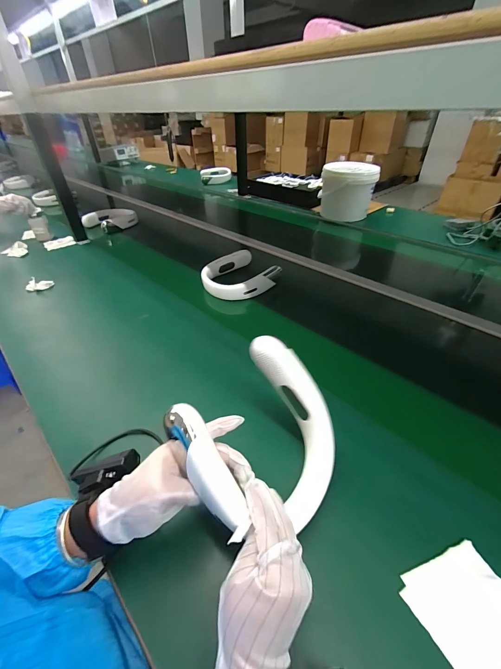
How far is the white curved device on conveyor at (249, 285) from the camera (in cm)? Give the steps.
Endpoints: (208, 293), (280, 267)
True span: about 21.7 cm
Span in the image = sqrt((280 - 208)^2 + (293 - 267)^2) = 77 px
Focal length: about 280 px
Distance = focal length * true span / span in the image = 280 * 21.7 / 77 = 78.9 cm
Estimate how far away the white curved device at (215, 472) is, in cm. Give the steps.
Endpoints: (270, 336), (229, 542)
True span: about 24.6 cm
Span in the image = sqrt((270 - 229)^2 + (542 - 336)^2) = 210 px
Distance = focal length * true span / span in the image = 280 * 24.6 / 210 = 32.8 cm
